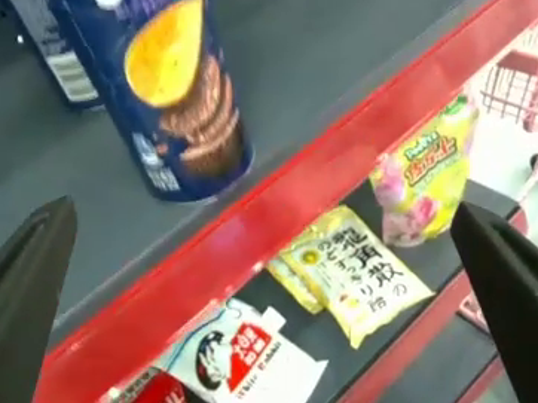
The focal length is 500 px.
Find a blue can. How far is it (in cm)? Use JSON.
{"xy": [134, 2], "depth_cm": 18.5}
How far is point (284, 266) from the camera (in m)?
0.70
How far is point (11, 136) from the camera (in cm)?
36.7
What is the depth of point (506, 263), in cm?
10.4
